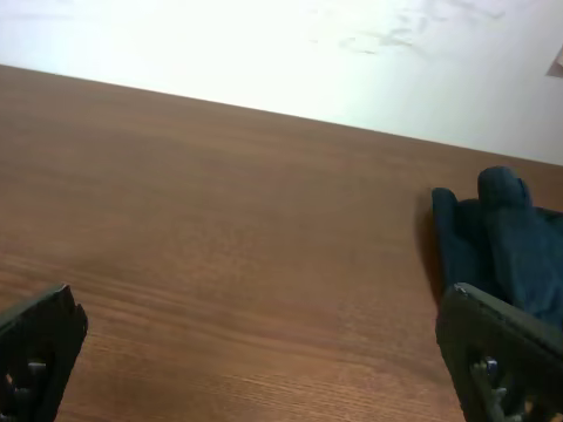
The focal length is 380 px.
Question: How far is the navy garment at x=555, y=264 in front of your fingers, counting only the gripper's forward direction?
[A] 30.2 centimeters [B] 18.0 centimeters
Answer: B

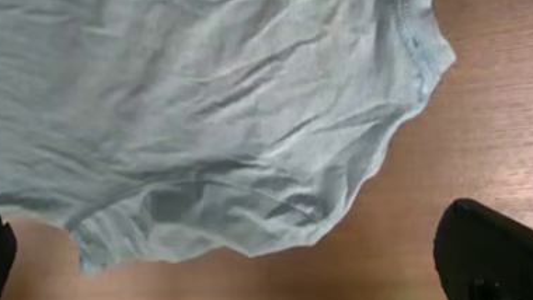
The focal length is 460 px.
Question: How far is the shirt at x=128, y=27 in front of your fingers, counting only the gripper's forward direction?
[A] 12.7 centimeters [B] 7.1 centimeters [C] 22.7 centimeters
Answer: C

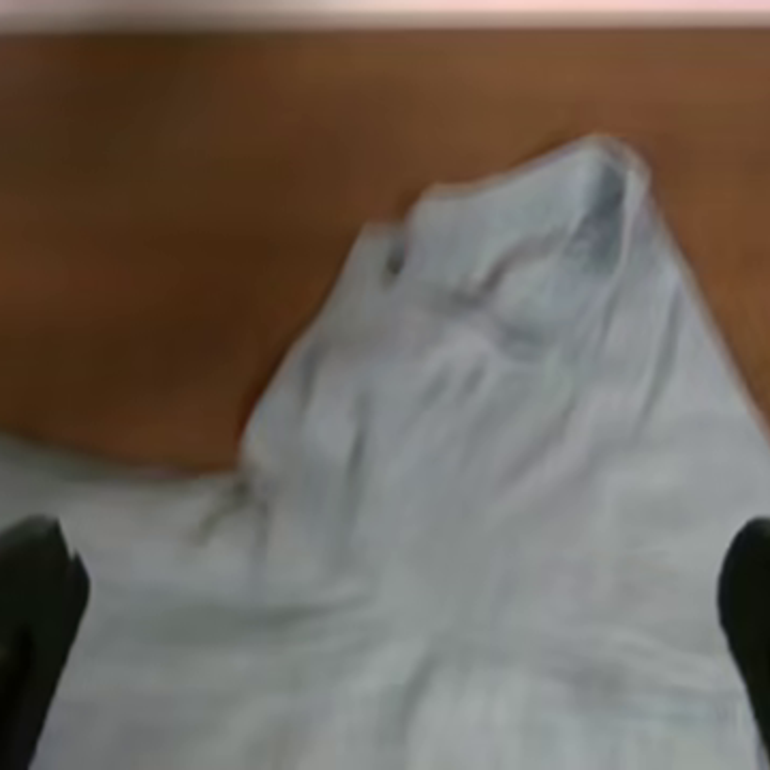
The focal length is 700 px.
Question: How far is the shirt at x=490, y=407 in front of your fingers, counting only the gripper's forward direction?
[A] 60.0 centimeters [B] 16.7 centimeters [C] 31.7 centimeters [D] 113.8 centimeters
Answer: B

